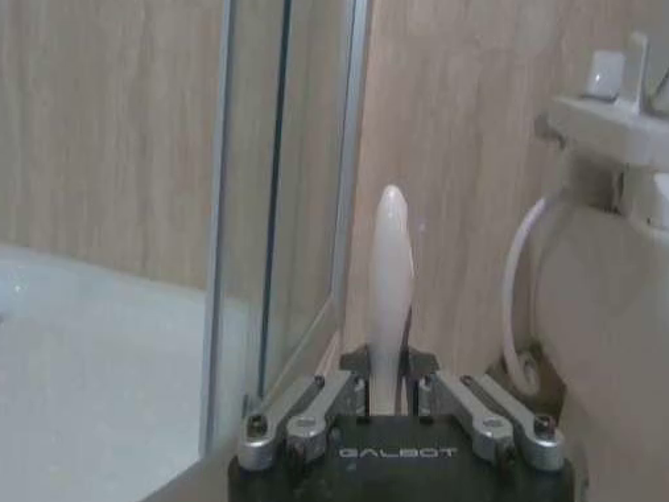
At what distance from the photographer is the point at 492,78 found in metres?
0.79

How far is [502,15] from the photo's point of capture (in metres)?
0.77

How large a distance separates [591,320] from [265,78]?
1.383 feet

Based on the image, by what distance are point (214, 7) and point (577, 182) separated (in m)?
0.71

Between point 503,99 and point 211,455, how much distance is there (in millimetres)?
664

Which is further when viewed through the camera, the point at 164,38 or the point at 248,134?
the point at 164,38

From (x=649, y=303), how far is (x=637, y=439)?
103 millimetres

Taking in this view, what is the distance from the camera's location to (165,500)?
39.2 centimetres

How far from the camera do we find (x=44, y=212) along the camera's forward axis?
3.316ft

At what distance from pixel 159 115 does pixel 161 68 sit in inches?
2.89

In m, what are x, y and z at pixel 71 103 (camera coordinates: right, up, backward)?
(-0.562, 0.238, -0.972)

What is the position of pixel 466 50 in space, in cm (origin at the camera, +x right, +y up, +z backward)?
(24.9, 28.3, -79.4)

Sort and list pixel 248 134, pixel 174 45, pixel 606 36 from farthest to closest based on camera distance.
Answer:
pixel 174 45, pixel 606 36, pixel 248 134

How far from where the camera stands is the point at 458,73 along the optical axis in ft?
2.63

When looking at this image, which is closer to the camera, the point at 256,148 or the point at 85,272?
the point at 256,148

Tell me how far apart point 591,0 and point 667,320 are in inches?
21.66

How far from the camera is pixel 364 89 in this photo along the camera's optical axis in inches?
33.18

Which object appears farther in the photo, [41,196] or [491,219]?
[41,196]

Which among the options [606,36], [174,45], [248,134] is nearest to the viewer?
[248,134]

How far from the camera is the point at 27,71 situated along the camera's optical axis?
3.236ft

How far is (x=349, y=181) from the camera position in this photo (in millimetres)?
853

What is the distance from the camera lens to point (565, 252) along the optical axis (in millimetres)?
542

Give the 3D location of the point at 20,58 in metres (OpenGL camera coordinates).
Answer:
(-0.677, 0.313, -0.987)
